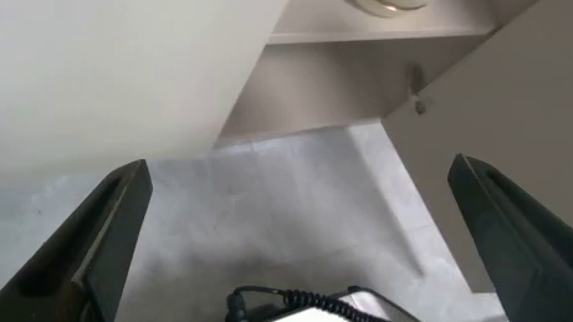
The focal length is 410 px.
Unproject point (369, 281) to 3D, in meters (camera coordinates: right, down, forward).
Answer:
(0.170, 0.248, 0.822)

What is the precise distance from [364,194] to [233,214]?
0.973 feet

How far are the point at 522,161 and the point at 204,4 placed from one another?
1.685 ft

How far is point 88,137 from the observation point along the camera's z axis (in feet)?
1.607

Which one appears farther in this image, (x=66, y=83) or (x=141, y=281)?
(x=141, y=281)

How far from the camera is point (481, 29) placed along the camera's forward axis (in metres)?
0.585

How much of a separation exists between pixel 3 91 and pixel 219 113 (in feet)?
0.841

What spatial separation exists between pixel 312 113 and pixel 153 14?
0.445 m

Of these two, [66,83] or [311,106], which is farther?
[311,106]

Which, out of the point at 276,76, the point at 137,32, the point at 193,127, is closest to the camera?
the point at 137,32

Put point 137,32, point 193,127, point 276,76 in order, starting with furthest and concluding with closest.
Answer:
point 276,76
point 193,127
point 137,32

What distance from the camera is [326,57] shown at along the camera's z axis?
0.793 meters

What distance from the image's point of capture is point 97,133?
1.608 ft

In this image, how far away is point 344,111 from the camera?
0.777m

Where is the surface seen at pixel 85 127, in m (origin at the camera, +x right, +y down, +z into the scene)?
(-0.234, -0.039, 0.464)

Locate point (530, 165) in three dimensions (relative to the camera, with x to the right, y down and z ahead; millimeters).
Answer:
(356, 8, 601)

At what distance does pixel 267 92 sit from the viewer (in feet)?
2.364

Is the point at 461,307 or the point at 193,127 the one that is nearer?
the point at 193,127

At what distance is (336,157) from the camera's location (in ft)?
2.898

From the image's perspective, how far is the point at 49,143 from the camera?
47.4cm

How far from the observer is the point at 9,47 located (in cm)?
31.3

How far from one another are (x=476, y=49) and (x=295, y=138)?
37.9cm

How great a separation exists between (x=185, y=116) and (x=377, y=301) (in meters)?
0.369
